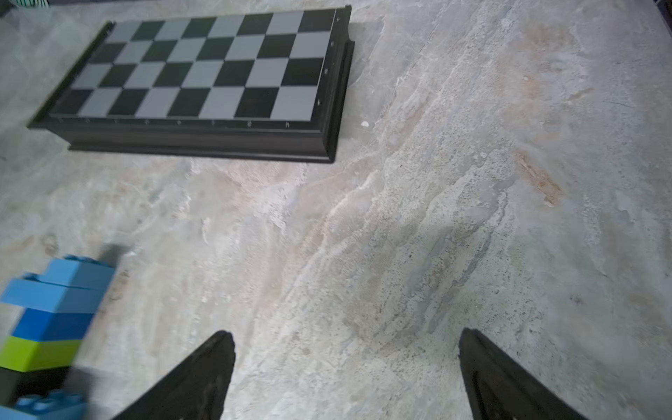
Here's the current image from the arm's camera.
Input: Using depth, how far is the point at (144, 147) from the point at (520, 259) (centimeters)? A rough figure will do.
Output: 39
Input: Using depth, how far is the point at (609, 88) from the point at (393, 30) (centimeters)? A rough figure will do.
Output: 23
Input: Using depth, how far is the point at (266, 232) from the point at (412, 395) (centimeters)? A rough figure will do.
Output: 17
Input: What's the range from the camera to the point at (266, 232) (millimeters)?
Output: 222
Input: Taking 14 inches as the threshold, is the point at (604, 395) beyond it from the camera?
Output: No
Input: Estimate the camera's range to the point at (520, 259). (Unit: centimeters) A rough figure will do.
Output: 19
